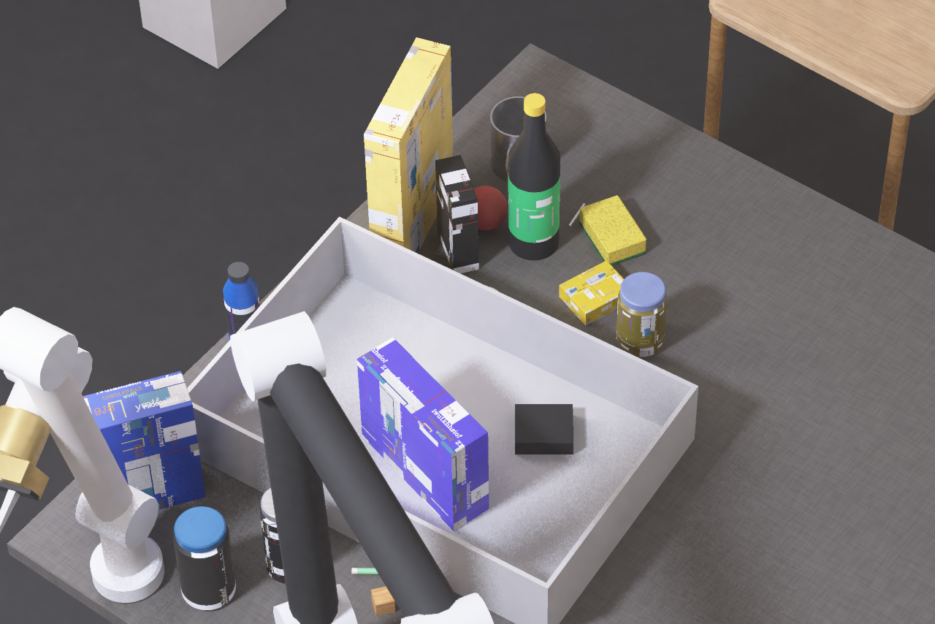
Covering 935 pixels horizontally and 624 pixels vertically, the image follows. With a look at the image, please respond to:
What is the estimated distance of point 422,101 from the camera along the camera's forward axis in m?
4.10

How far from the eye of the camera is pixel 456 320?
4.18 m

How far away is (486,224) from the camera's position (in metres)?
4.28

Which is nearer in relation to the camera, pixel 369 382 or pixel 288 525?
pixel 288 525

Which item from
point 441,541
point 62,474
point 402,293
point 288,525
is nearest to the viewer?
point 288,525

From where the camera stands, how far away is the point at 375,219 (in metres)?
4.18

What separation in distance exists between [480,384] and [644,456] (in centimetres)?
33.5

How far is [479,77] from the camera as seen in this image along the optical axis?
18.121 ft

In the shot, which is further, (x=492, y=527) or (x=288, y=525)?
(x=492, y=527)

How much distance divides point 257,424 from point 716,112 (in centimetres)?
142.9

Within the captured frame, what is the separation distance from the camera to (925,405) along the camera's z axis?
4.09m

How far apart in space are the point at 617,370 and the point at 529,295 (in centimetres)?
25.4

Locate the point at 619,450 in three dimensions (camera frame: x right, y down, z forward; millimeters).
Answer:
(214, 195, 4045)

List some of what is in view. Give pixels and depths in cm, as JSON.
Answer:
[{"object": "block", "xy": [383, 601], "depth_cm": 385.6}]

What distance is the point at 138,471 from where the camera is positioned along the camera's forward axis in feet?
12.84

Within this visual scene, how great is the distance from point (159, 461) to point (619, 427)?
65.7 cm

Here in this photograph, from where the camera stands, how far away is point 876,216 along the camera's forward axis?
17.316 ft

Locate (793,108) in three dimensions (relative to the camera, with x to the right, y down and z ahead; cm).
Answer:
(62.1, -38.7, 545.9)
